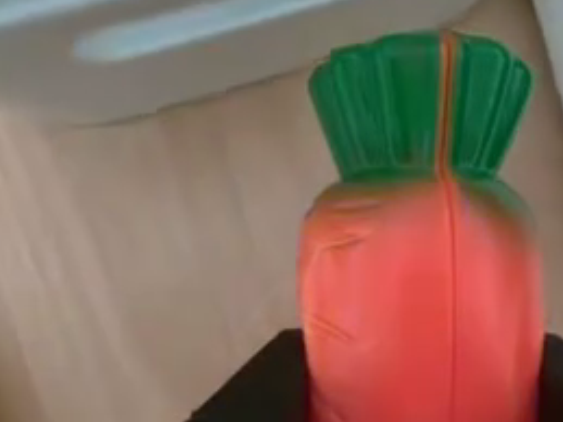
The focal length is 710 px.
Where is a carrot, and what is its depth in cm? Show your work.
Pixel: (420, 296)
Endpoints: (306, 340), (543, 328)
Apparent size = sqrt((543 - 306)^2 + (340 - 328)^2) = 237 px
Actual size ≈ 3.1 cm
Depth = focal length * actual size / apparent size = 710 * 3.1 / 237 = 9.3 cm
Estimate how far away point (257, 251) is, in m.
0.161
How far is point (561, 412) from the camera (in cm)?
8.7
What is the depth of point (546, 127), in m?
0.165
